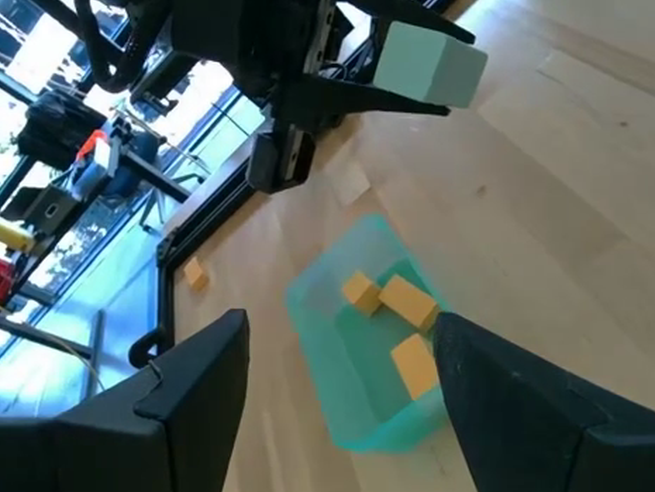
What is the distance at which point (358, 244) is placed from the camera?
44.7 cm

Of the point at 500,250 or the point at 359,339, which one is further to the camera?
the point at 359,339

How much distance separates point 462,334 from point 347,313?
40.3cm

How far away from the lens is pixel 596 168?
0.390 meters

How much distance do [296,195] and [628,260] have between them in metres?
0.433

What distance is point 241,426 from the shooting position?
1.664ft

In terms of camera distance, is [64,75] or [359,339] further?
[64,75]

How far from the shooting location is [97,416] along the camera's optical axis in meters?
0.057

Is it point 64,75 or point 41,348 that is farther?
point 41,348

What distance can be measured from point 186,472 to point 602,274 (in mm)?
359

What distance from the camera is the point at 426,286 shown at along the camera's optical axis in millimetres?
437

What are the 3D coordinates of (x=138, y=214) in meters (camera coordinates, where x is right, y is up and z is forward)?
(-1.441, 0.236, 3.402)

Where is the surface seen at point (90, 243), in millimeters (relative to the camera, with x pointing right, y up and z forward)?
(-1848, 22, 3450)

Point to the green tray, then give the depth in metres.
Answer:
[344,425], 0.361 metres

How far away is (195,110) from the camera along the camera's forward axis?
9.925ft

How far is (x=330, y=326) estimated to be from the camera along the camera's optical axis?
1.550 feet

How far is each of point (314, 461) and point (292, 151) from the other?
0.294 metres

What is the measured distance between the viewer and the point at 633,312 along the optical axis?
31.9 centimetres
